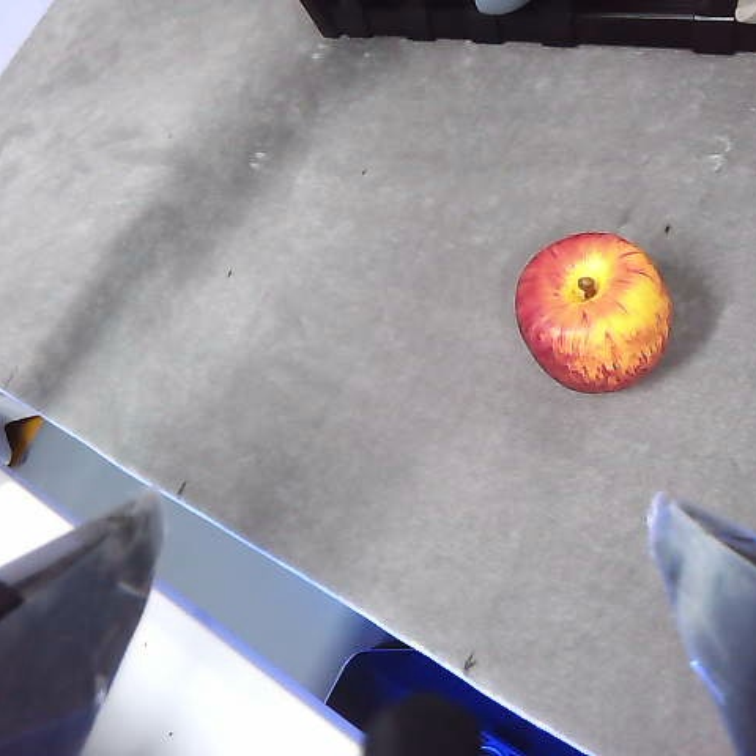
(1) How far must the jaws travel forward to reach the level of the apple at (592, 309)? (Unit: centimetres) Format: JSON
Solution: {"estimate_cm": 18.9}
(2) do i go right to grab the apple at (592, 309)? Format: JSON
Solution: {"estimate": true}
